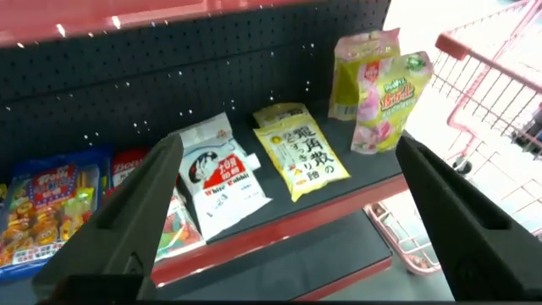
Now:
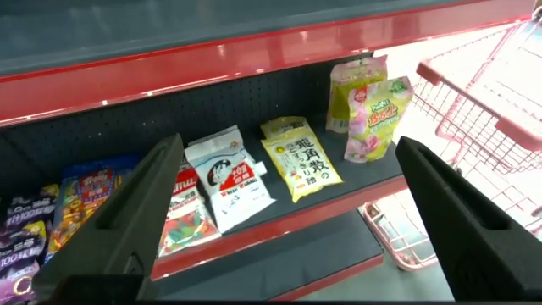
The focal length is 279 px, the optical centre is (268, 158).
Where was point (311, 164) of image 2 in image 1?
[312, 156]
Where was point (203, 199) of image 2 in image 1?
[184, 199]
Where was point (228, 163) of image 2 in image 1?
[214, 155]
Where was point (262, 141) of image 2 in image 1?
[255, 131]
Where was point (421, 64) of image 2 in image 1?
[441, 36]
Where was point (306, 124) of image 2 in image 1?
[305, 111]
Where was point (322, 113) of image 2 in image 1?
[323, 98]
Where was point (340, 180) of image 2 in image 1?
[346, 175]
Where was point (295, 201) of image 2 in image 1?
[294, 200]
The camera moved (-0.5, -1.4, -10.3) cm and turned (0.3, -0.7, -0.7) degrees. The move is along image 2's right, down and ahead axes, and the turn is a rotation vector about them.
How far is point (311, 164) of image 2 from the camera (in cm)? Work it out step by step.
Match in image 1: (312, 156)
Lens distortion: small
With the camera's turn undone = (312, 156) rotated by (-0.3, 0.7, 0.7) degrees = (316, 158)
Parallax in y = 158 − 164 = -6 px, too small to triangulate
Depth by eye ≈ 66.8 cm
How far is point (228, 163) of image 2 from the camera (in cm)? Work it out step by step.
Match in image 1: (214, 155)
Lens distortion: small
With the camera's turn undone = (214, 155) rotated by (-0.3, 0.7, 0.7) degrees = (218, 156)
Parallax in x = 218 − 228 = -10 px
Pixels from centre = 218 − 268 = -50 px
Depth = (focal length × move right − pixels from centre × move ahead) ÷ parallax = (279 × (-0.5) − (-50) × (-10.3)) ÷ (-10) = (-139.5 − 515) ÷ (-10) = -654.5 ÷ (-10) = 65.5 cm
